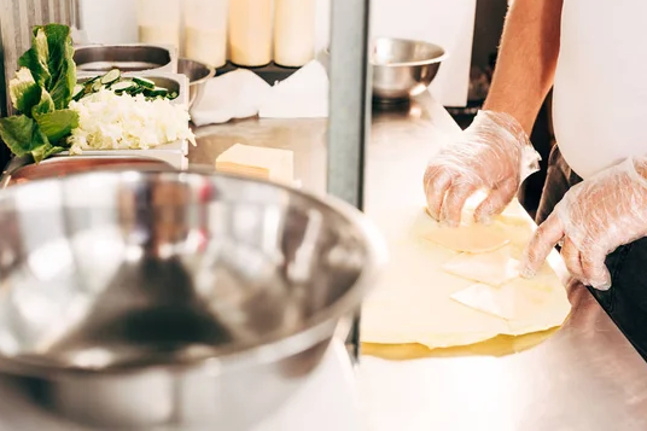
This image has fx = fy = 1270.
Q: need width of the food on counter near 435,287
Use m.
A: 0.26
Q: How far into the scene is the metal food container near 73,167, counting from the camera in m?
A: 1.85
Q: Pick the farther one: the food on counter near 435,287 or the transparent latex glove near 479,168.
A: transparent latex glove
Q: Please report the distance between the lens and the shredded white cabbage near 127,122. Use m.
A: 1.97
